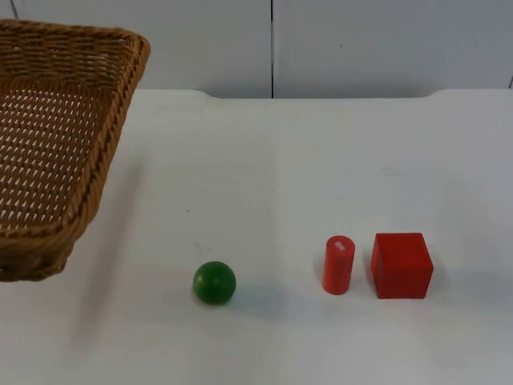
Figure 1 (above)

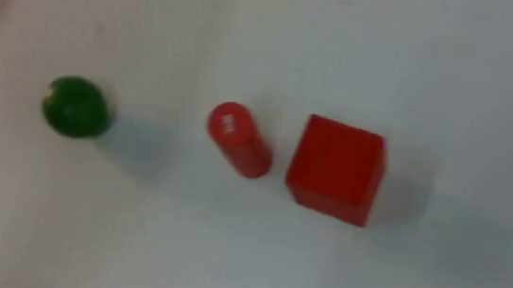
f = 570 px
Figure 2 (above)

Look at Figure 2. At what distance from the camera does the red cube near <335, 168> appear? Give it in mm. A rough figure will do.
337
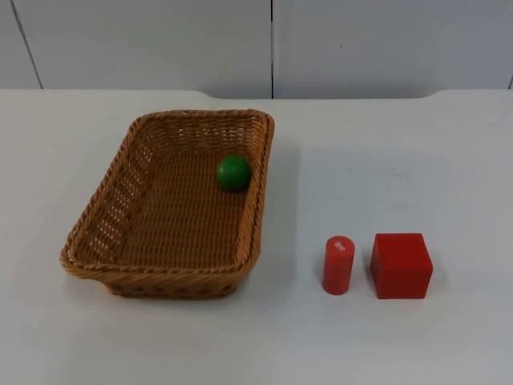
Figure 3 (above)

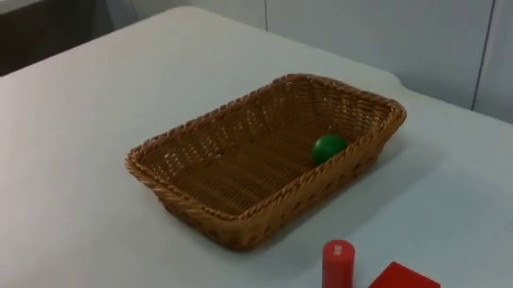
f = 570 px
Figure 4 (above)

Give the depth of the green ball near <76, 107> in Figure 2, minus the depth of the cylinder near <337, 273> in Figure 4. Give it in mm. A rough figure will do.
-132
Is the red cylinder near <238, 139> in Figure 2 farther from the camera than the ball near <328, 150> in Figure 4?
no
